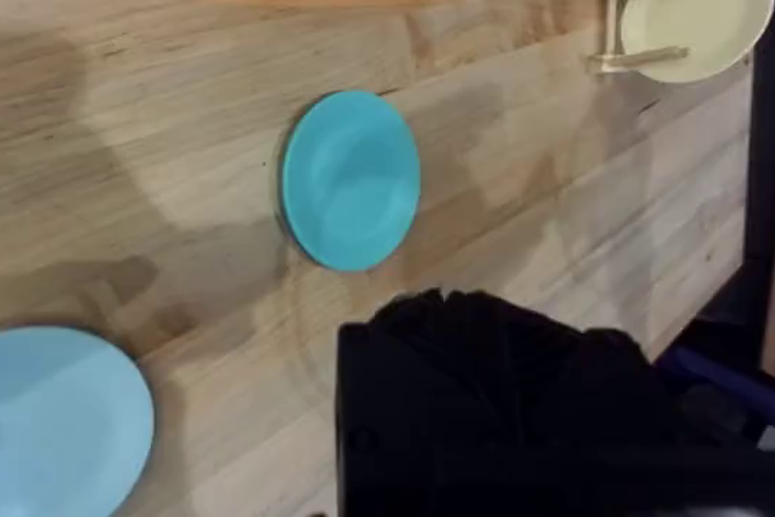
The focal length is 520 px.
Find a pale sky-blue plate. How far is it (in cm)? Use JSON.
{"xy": [13, 427], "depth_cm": 24.0}
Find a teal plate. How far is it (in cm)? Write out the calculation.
Location: (350, 180)
Opposite edges: (348, 91), (348, 272)
Size in pixels = 272 - 91 = 181 px
True size ≈ 11.5 cm
Depth = focal length * true size / size in pixels = 520 * 11.5 / 181 = 33.0 cm
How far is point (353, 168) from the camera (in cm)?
34.1
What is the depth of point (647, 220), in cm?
63.1
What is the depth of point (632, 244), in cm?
61.6
